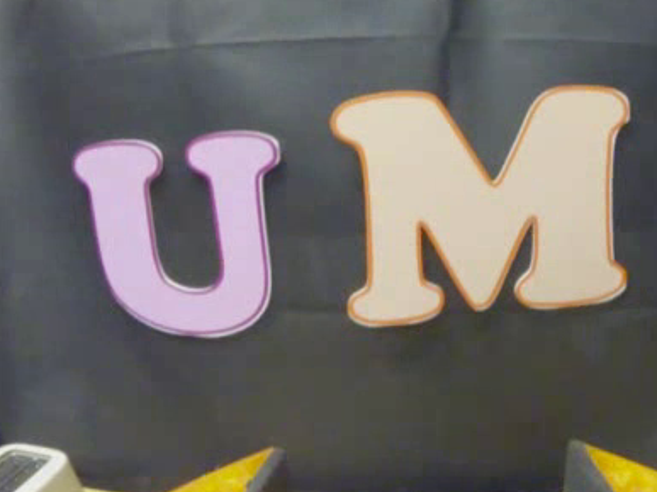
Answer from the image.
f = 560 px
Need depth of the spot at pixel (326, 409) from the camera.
717 millimeters

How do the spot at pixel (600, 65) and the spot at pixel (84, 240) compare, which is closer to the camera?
The spot at pixel (600, 65)

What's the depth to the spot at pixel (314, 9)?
633 millimeters

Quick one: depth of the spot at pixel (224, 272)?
702 millimeters

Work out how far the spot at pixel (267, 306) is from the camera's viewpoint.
702 millimeters

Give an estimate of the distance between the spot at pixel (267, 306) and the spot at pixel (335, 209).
166 millimeters

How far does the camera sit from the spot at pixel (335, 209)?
666 millimeters

